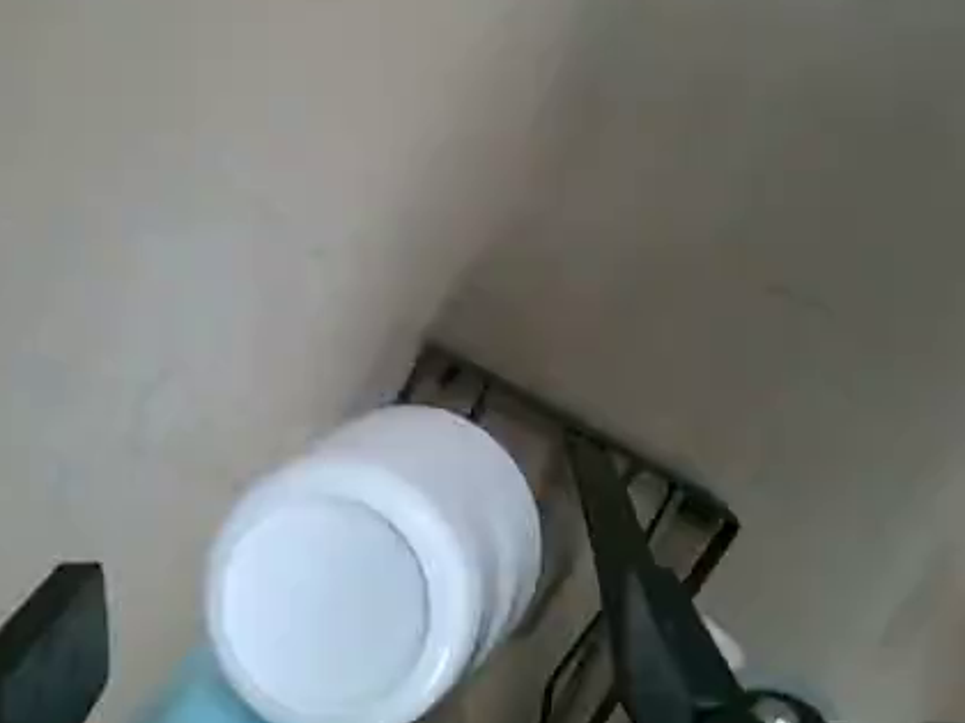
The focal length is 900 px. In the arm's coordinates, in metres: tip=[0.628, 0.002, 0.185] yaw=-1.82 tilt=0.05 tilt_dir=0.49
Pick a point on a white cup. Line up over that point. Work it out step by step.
White cup: at (371, 570)
Going straight down, the gripper lands at: (383, 535)
Error right in the image ≈ -0.003 m
Error up in the image ≈ -0.007 m
Image right, in the arm's axes = (cos(yaw), sin(yaw)) = (cos(-1.82), sin(-1.82)) = (-0.247, -0.969)
Image up, in the arm's axes = (-sin(yaw), cos(yaw)) = (0.969, -0.247)
Move = error right · image right + error up · image up = -0.003 · (-0.247, -0.969) + (-0.007) · (0.969, -0.247) = (-0.006, 0.005) m
Target = tip + move = (0.628, 0.002) + (-0.006, 0.005) = (0.622, 0.007) m
Length of the move = √((-0.006)² + 0.005²) = 0.008 m
Lined up before the move (within 0.02 m)? 0.008 < 0.02, so yes
